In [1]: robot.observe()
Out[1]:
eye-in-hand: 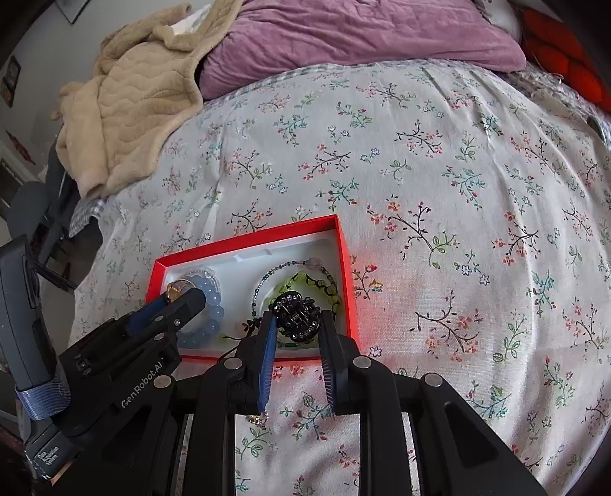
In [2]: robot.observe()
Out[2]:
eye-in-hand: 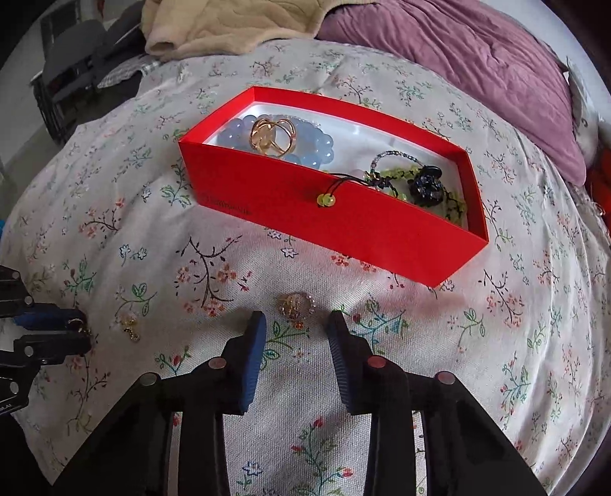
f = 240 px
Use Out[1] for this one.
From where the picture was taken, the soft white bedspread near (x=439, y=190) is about 192 millimeters away.
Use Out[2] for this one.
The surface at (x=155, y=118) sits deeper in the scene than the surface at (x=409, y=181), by 91 millimeters.
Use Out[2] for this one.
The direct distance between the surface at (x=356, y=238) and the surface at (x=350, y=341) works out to 60 millimeters.
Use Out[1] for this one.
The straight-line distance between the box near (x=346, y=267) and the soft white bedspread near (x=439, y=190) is 131 millimeters.
